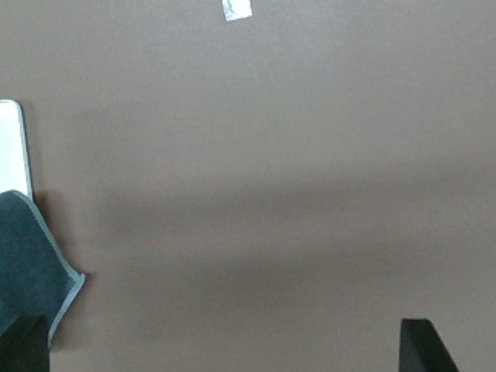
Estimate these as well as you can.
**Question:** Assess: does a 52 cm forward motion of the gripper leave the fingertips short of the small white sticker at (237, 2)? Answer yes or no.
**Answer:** No.

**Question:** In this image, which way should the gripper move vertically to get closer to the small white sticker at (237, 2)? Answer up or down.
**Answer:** Up.

